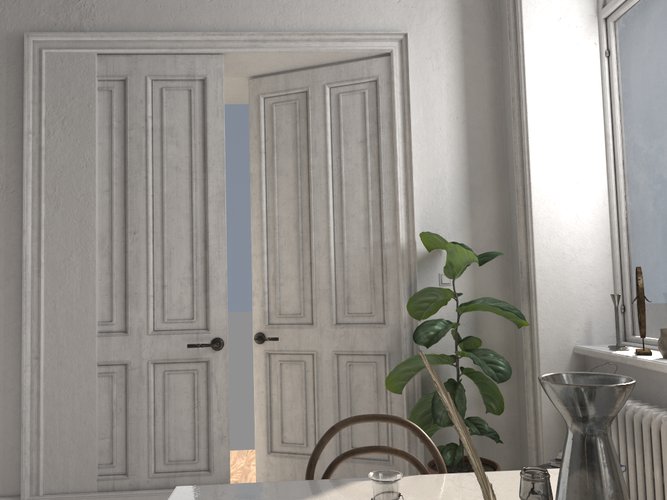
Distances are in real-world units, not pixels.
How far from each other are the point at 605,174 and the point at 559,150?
0.31 meters

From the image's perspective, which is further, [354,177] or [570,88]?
[354,177]

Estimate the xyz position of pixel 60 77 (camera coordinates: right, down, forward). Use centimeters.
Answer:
(-170, -110, 359)

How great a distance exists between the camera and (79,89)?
11.8 feet

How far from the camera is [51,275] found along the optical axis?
3500 mm

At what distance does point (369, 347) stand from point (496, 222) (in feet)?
3.72

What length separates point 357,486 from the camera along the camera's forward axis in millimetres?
1497

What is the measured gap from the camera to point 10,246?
350cm

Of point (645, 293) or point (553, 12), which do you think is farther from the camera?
point (553, 12)

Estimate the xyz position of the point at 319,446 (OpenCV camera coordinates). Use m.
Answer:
(-0.04, 0.55, 1.66)

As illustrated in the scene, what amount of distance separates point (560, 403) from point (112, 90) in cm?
357

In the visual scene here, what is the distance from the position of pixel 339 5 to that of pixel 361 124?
2.52 feet

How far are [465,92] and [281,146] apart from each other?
127cm

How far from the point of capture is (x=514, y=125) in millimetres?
3460

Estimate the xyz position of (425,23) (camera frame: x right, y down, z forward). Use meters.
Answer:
(0.59, -1.50, 3.74)

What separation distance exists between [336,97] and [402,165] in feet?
2.19

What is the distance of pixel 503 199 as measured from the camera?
3.70 metres

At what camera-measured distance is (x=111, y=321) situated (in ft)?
11.6

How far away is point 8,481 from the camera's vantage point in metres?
3.41

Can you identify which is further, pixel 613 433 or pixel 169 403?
pixel 169 403

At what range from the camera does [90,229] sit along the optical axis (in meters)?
3.53

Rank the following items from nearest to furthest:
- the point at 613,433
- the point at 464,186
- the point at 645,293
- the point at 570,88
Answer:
the point at 613,433 → the point at 645,293 → the point at 570,88 → the point at 464,186

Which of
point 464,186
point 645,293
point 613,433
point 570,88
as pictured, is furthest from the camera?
point 464,186
